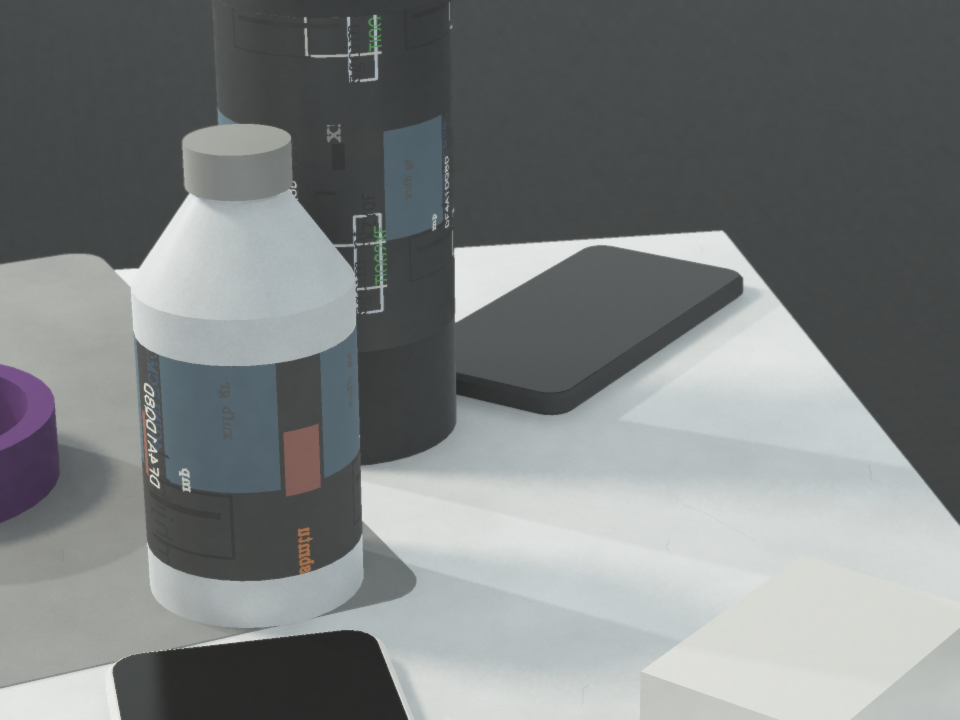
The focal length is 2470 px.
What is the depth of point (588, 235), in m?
3.019
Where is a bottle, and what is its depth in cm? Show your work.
Location: (248, 394)
Opposite edges: (236, 124), (257, 627)
Apparent size = sqrt((257 - 236)^2 + (627 - 124)^2) = 503 px
Physical size ≈ 14.3 cm
Depth = focal length * physical size / apparent size = 2470 * 14.3 / 503 = 70.2 cm
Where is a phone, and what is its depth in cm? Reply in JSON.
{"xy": [583, 326], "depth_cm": 90.2}
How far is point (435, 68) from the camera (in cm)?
77.7
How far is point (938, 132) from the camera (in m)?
3.405
